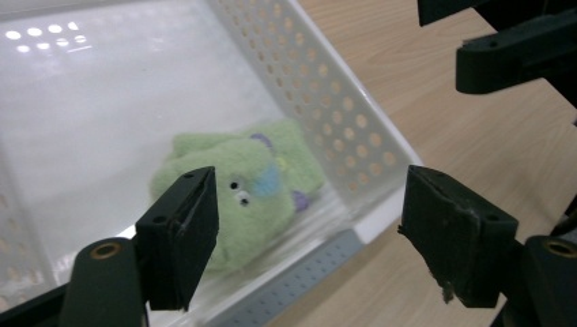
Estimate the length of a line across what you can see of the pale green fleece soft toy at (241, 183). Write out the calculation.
Physical span: about 7.9 cm
Edges: (205, 133), (278, 233)
Span in the image = sqrt((278 - 205)^2 + (233 - 133)^2) = 124 px
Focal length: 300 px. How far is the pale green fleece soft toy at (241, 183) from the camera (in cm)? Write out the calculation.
Distance = focal length * physical span / span in the image = 300 * 7.9 / 124 = 19.1 cm
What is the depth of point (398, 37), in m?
0.363
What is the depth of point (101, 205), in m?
0.193
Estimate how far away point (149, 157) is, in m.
0.215
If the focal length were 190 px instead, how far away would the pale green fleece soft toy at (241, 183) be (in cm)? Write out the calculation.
Distance = focal length * physical span / span in the image = 190 * 7.9 / 124 = 12.1 cm
